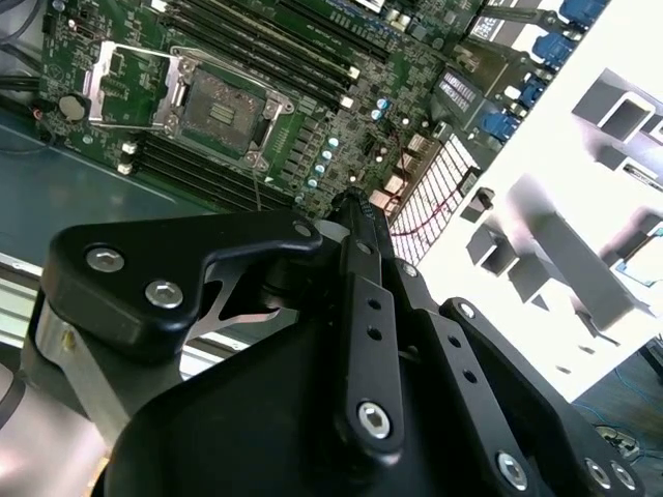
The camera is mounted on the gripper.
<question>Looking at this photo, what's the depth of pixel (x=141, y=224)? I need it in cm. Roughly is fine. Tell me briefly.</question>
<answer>The depth of pixel (x=141, y=224) is 9 cm.</answer>
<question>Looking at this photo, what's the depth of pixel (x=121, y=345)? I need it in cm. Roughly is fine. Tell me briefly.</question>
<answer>The depth of pixel (x=121, y=345) is 7 cm.</answer>
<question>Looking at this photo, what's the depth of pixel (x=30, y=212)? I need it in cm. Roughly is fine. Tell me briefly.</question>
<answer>The depth of pixel (x=30, y=212) is 28 cm.</answer>
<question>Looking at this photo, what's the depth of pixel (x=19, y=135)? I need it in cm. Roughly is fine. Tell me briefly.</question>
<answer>The depth of pixel (x=19, y=135) is 34 cm.</answer>
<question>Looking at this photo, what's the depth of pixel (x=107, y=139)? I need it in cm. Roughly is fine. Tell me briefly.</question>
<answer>The depth of pixel (x=107, y=139) is 35 cm.</answer>
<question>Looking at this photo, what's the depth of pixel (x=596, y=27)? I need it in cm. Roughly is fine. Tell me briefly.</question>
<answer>The depth of pixel (x=596, y=27) is 16 cm.</answer>
